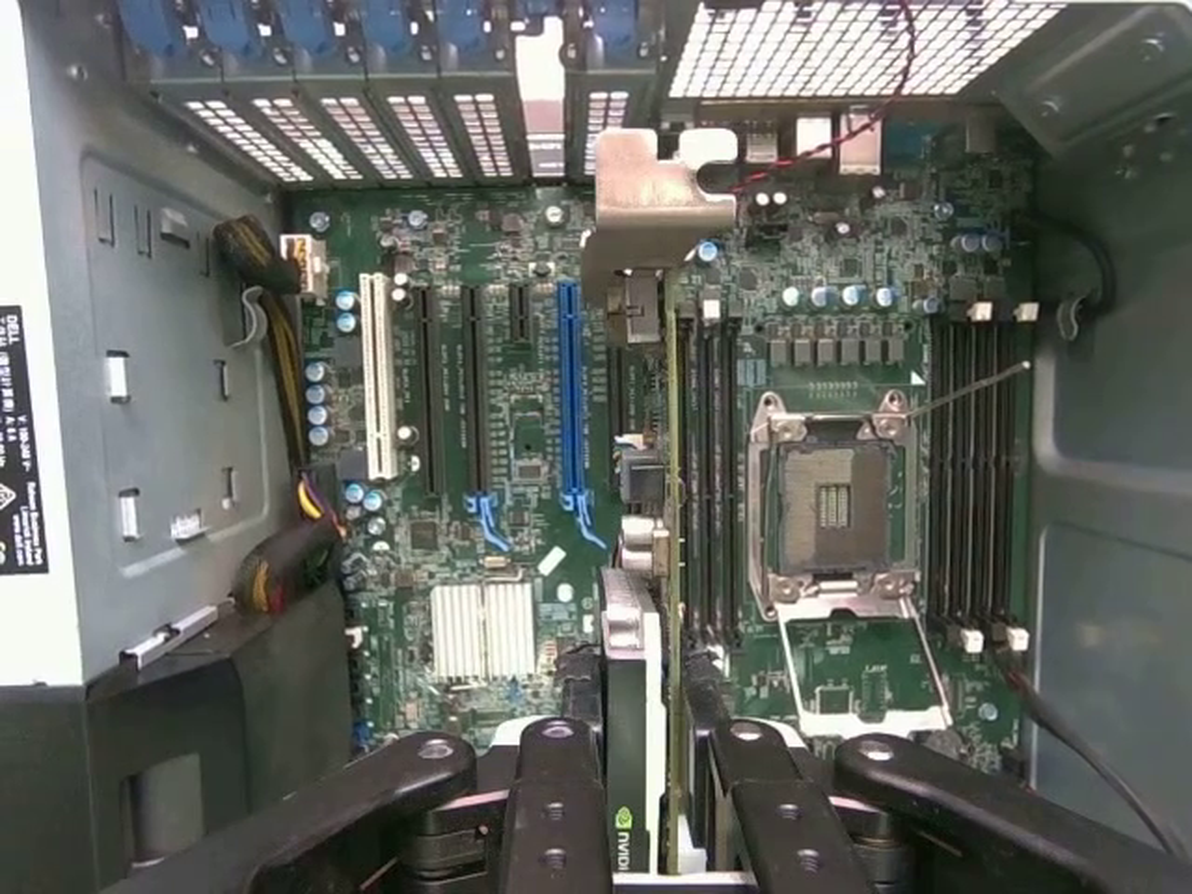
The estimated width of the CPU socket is 7.6cm.
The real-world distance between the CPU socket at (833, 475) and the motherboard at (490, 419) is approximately 15.3cm.
